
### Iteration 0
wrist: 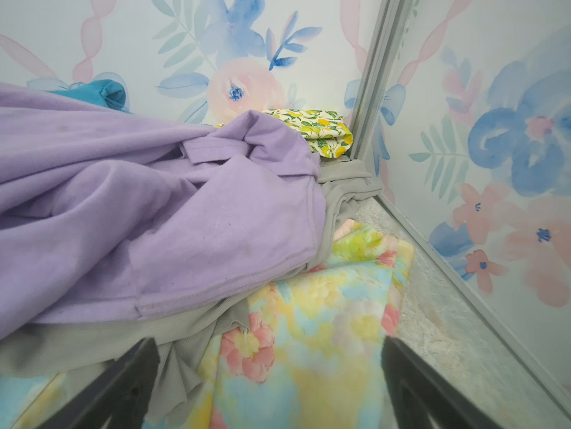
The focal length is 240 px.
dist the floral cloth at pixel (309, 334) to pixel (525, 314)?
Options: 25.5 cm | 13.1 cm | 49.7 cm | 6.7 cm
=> 25.5 cm
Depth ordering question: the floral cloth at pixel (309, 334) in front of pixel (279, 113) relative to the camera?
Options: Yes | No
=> Yes
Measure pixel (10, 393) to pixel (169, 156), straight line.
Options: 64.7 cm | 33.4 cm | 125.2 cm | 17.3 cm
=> 17.3 cm
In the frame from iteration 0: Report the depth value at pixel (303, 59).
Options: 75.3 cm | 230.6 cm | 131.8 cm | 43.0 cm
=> 43.0 cm
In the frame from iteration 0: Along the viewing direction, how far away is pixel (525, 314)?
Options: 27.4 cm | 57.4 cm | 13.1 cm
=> 27.4 cm

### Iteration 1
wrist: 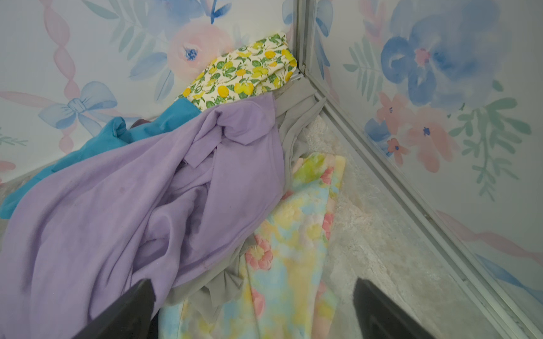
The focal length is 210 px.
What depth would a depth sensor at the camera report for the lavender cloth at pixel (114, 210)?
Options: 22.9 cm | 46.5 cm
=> 22.9 cm
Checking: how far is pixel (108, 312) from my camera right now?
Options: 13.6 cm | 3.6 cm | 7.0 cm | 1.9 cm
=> 7.0 cm
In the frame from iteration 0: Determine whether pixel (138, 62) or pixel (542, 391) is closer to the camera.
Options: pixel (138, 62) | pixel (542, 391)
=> pixel (542, 391)
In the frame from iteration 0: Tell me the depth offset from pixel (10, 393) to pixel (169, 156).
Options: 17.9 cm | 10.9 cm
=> 10.9 cm

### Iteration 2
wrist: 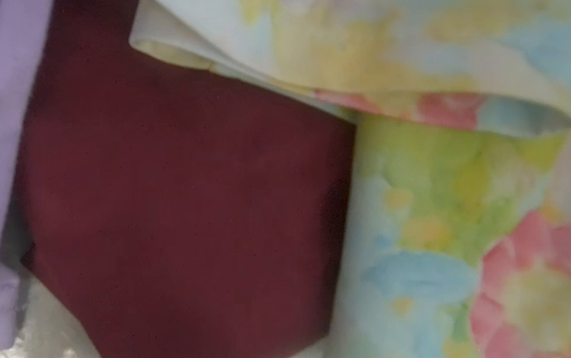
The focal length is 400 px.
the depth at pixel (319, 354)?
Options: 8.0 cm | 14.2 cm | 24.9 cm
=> 14.2 cm
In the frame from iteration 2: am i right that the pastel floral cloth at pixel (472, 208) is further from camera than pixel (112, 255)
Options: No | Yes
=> Yes
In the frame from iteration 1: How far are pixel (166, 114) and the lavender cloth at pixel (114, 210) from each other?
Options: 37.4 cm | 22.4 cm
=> 22.4 cm
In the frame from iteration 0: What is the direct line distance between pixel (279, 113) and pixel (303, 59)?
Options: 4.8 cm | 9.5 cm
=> 9.5 cm
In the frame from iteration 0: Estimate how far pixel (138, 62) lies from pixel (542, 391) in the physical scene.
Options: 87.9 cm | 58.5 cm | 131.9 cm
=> 58.5 cm
